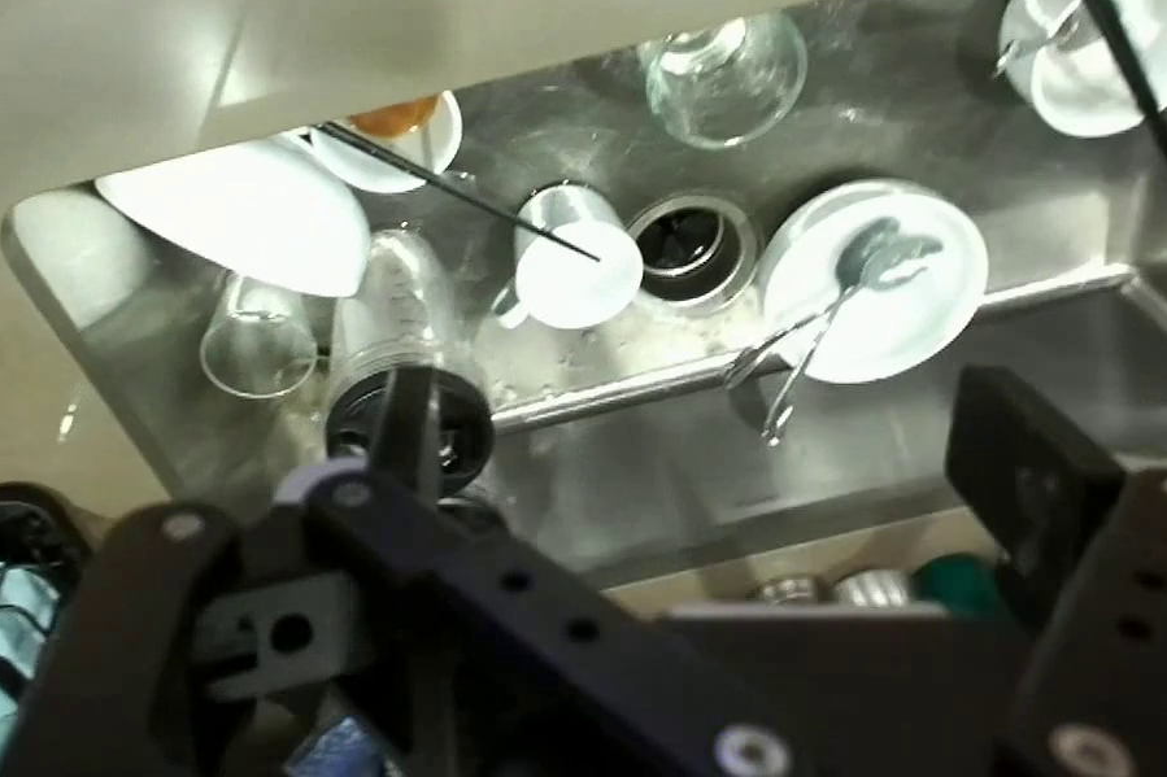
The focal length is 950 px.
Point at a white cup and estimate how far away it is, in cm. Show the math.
Pixel: (571, 292)
Endpoints: (557, 328), (595, 191)
Apparent span = √((595 − 557)² + (328 − 191)²) = 142 px
Actual span ≈ 10.1 cm
Depth = focal length × actual span / apparent span = 950 × 10.1 / 142 = 67.6 cm
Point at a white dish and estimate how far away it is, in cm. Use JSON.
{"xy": [242, 201], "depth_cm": 54.7}
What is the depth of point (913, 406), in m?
0.75
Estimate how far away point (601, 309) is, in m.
0.67
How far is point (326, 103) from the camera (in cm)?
42.4
